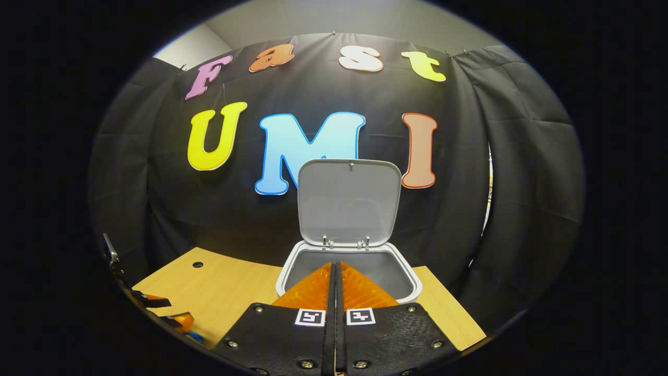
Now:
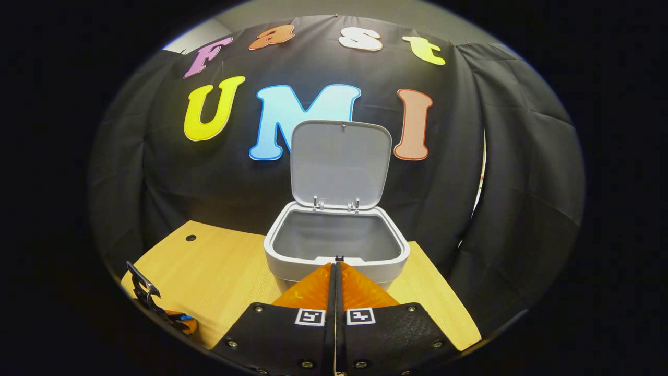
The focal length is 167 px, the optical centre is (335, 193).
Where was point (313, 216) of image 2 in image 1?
[323, 255]
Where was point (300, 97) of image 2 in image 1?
[304, 127]
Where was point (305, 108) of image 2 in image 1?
[309, 140]
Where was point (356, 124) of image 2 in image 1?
[363, 162]
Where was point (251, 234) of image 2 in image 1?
[259, 264]
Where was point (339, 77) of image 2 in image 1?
[342, 102]
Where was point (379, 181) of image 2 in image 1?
[389, 218]
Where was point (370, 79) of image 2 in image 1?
[373, 104]
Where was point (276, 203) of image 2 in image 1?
[284, 236]
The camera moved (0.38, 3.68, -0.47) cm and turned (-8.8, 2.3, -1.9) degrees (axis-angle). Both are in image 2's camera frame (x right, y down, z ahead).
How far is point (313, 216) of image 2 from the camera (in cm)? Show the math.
Same point in image 1: (323, 255)
Lens distortion: too large to triangulate
Depth by eye ≈ 35.6 cm
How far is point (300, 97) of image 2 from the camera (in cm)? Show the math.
Same point in image 1: (304, 127)
Lens distortion: too large to triangulate
Depth by eye ≈ 43.8 cm
